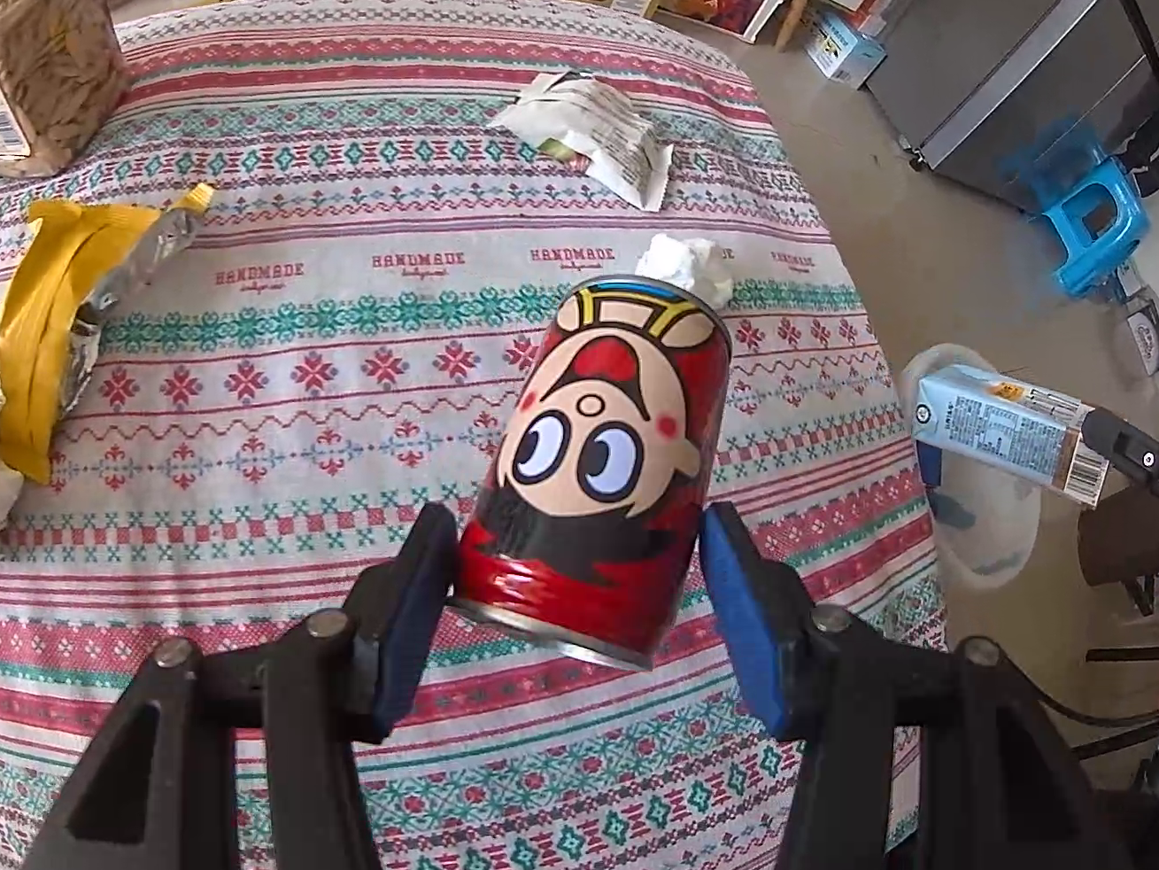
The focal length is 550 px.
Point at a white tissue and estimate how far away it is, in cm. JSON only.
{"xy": [690, 262], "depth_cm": 21.3}
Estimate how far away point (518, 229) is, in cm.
24.2
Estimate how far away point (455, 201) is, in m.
0.238
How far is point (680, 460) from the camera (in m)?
0.110
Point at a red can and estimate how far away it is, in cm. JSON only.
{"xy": [582, 534], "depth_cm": 9.7}
